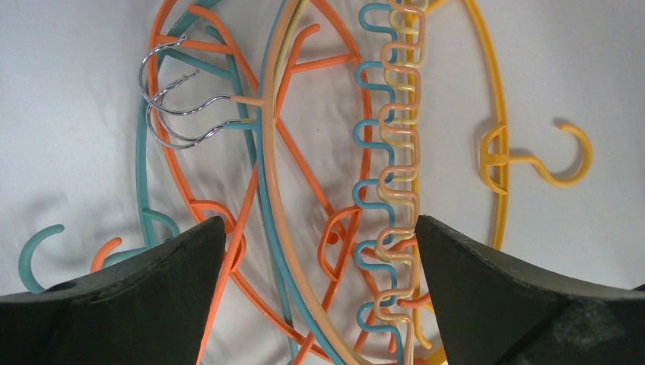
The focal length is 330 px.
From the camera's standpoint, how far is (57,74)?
0.854 ft

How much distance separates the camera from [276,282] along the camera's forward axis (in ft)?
0.92

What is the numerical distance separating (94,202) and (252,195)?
13.2 cm

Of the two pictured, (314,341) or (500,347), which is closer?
(500,347)

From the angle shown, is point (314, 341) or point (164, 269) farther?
point (314, 341)

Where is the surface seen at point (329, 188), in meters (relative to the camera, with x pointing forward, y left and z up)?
(0.287, -0.005, -0.004)

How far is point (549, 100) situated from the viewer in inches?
12.10

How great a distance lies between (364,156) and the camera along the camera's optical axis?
0.27m

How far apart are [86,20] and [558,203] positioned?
447 millimetres

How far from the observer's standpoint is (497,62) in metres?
0.30

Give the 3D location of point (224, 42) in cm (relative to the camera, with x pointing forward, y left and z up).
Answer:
(26.5, 8.2, 11.6)

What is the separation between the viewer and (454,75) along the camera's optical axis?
296 millimetres

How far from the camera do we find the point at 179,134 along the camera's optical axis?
0.891 feet

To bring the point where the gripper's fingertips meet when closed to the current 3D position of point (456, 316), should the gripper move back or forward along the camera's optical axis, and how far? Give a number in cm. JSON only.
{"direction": "back", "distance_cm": 4.3}

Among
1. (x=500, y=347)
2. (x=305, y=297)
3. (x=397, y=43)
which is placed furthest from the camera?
(x=397, y=43)

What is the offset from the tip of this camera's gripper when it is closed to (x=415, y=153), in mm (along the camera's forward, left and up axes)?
(104, -73, 41)

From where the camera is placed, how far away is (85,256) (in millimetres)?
266

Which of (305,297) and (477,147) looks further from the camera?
(477,147)

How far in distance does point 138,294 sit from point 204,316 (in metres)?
0.05

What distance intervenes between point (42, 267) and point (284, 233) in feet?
0.67

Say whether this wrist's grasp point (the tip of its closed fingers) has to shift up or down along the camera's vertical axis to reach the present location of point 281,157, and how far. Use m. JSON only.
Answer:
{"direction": "up", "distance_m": 0.040}

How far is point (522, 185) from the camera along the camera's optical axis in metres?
0.31

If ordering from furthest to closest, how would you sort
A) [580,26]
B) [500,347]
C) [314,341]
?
[580,26] > [314,341] > [500,347]

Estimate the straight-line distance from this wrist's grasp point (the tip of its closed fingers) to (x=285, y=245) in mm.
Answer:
86

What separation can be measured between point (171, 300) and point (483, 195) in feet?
0.93

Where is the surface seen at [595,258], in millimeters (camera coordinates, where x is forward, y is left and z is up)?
(318, -267, -73)

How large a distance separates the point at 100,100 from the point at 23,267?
13.7cm
